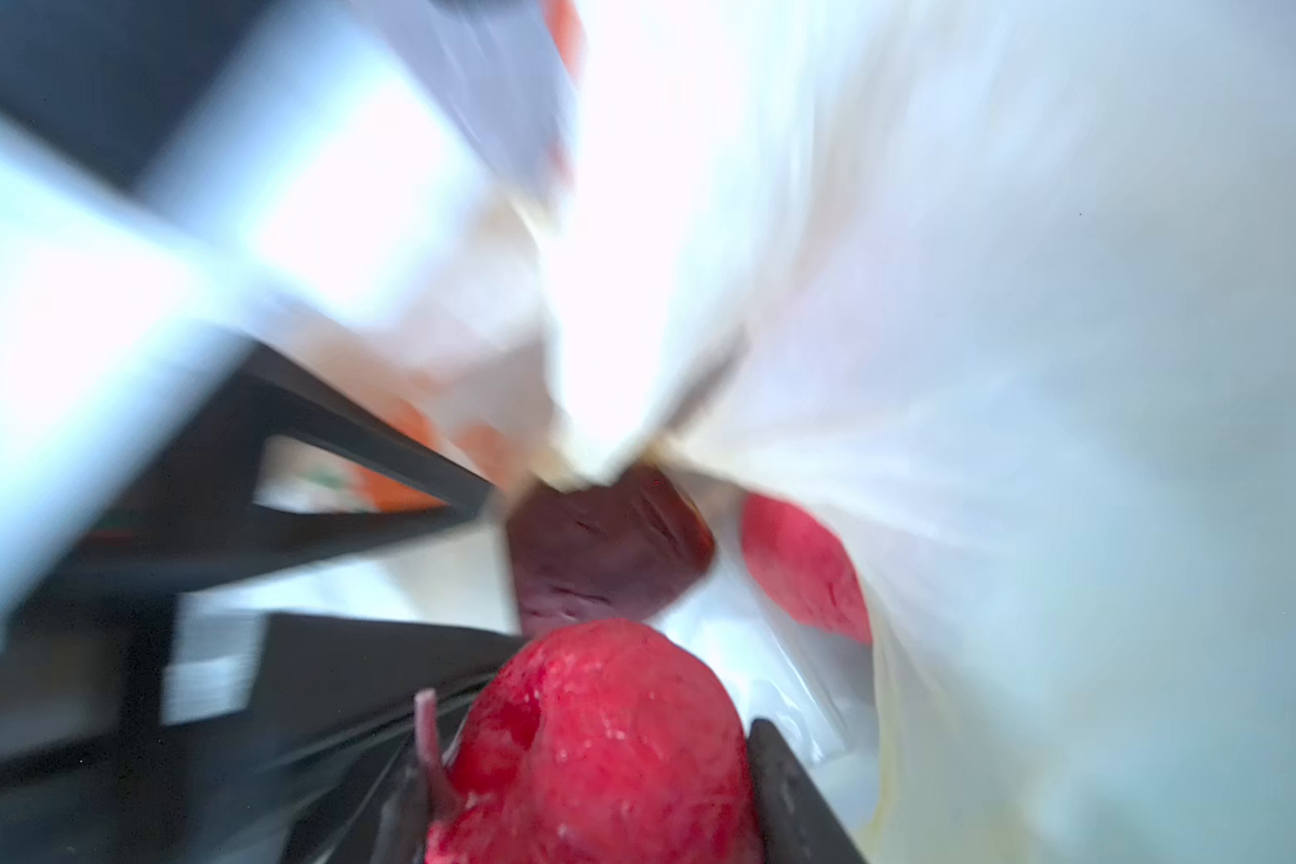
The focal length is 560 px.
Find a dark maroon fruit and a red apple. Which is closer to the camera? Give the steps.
Dark maroon fruit: pixel (603, 552), depth ~ 18.2 cm
Red apple: pixel (593, 812), depth ~ 7.2 cm
Comparison: 7.2 < 18.2
Closer: red apple
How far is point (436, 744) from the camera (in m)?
0.09
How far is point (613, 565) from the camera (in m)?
0.18
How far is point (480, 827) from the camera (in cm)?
7.5
